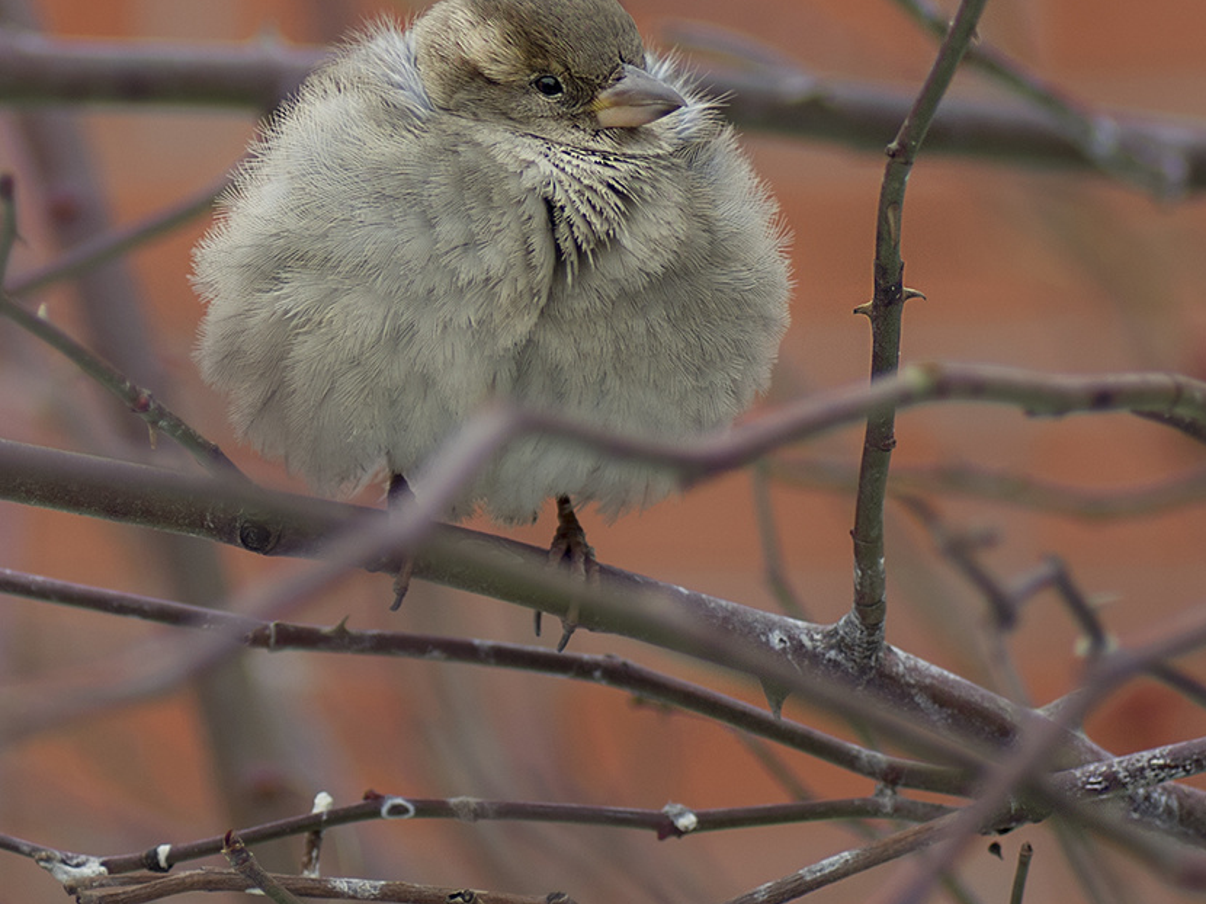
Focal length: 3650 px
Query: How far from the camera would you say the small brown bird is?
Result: 21.2 inches.
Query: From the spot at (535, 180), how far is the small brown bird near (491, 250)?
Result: 0.8 inches.
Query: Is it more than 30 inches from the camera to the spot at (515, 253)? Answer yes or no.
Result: No.
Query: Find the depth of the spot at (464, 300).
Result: 21.0 inches.
